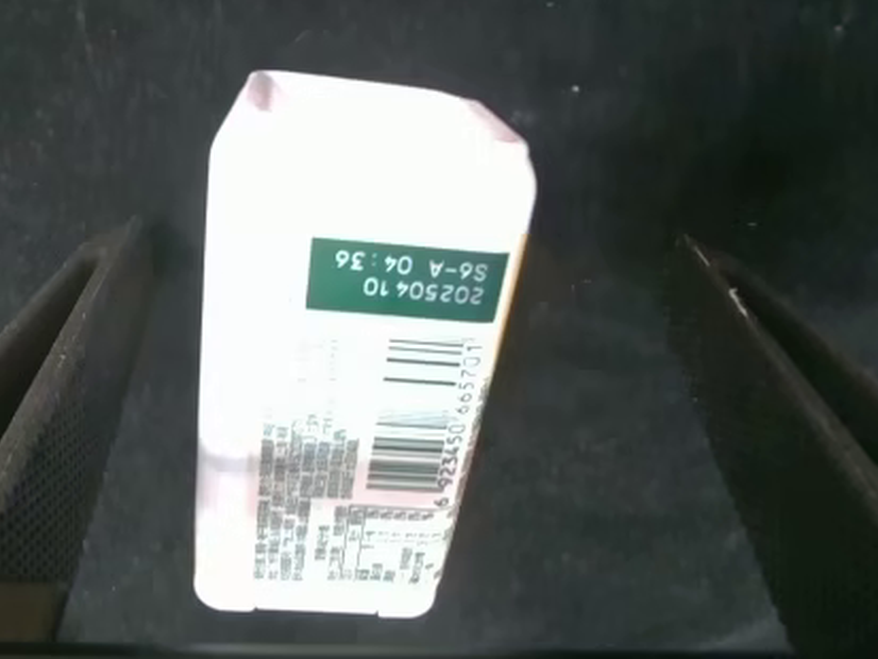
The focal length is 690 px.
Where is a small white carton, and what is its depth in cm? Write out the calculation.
Pixel: (362, 375)
Edges: (201, 338), (498, 354)
Size in pixels = sqrt((498 - 201)^2 + (354 - 338)^2) = 297 px
Real size: about 3.9 cm
Distance from the camera = focal length * real size / size in pixels = 690 * 3.9 / 297 = 9.1 cm
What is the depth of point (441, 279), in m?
0.084
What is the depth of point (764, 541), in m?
0.092
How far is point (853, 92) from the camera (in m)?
0.111
